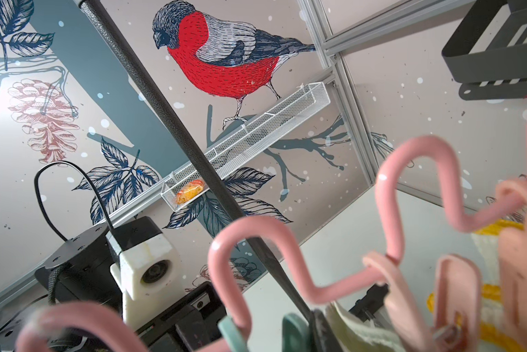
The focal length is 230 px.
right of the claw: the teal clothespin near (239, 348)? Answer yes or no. no
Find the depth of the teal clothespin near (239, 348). 2.8 inches.
